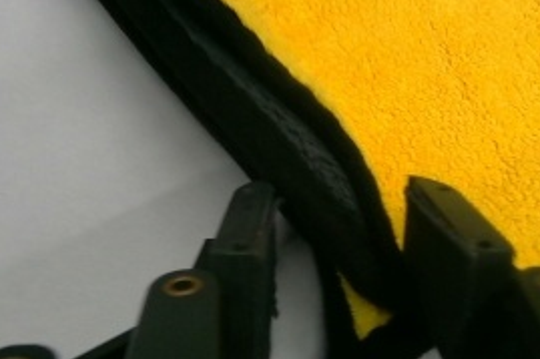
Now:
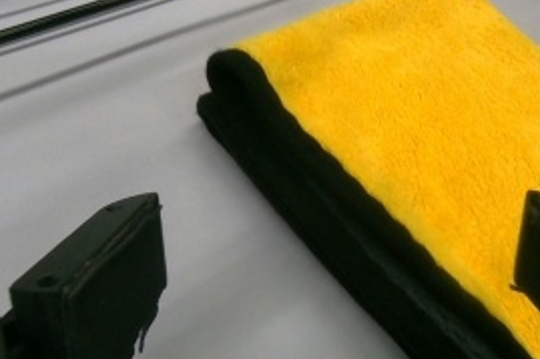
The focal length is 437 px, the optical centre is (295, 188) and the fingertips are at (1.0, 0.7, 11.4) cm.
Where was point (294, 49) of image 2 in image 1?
out of view
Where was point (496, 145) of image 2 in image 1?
out of view
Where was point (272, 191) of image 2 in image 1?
out of view
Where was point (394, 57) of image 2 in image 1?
out of view
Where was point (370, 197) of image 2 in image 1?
out of view
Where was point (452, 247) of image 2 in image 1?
[302, 59]
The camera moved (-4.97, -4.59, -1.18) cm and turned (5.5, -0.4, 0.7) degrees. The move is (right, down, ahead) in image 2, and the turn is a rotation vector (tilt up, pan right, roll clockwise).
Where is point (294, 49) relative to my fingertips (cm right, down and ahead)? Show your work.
In image 1: out of view, so can't triangulate
Estimated depth ≈ 16.8 cm
Right of the camera = (x − centre x) × depth / focal length = (294 − 295) × 16.8 / 437 = 0.0 cm
Down from the camera = (y − centre y) × depth / focal length = (49 − 188) × 16.8 / 437 = -5.3 cm
From the fingertips = (right, down, depth) − fingertips = (0.0, -5.3, 16.8) − (1.0, 0.7, 11.4) = (-1.0, -6.0, 5.4) cm
Between the fingers? no
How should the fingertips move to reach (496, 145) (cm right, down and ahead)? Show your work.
In image 1: out of view, so can't triangulate
Estimated depth ≈ 17.0 cm
Right of the camera = (x − centre x) × depth / focal length = (496 − 295) × 17.0 / 437 = 7.8 cm
Down from the camera = (y − centre y) × depth / focal length = (145 − 188) × 17.0 / 437 = -1.7 cm
From the fingertips = (right, down, depth) − fingertips = (7.8, -1.7, 17.0) − (1.0, 0.7, 11.4) = (6.8, -2.4, 5.6) cm
Between the fingers? no
